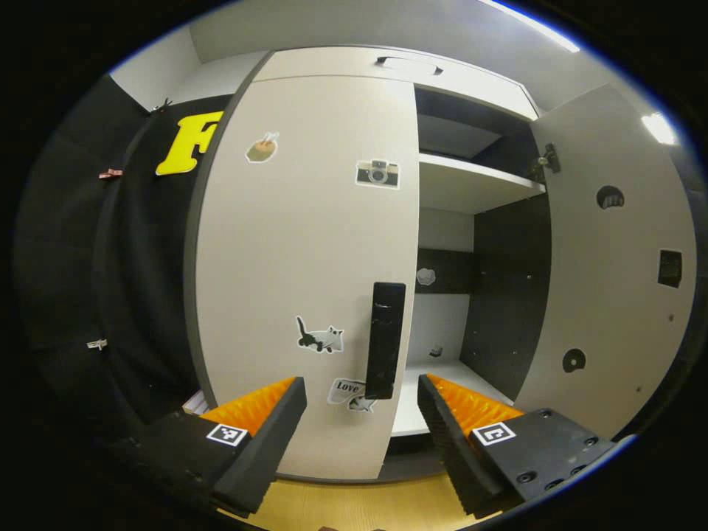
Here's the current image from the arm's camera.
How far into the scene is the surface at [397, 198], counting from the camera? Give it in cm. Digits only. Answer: 25.0
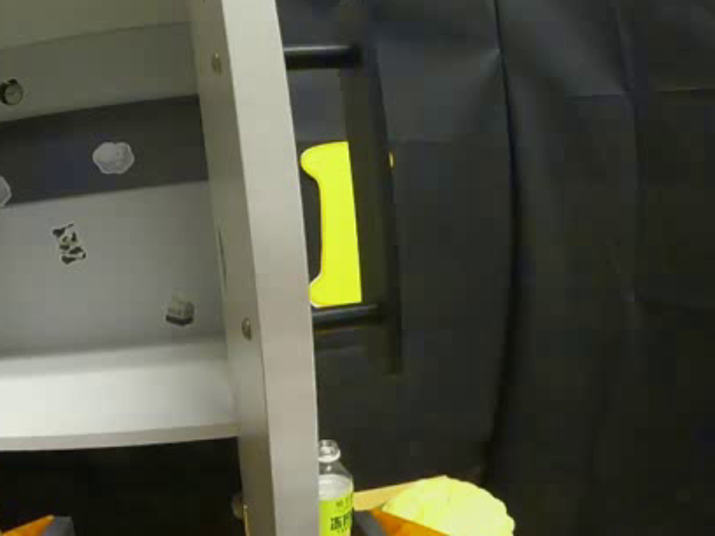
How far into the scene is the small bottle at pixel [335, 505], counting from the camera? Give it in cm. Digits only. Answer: 63.5
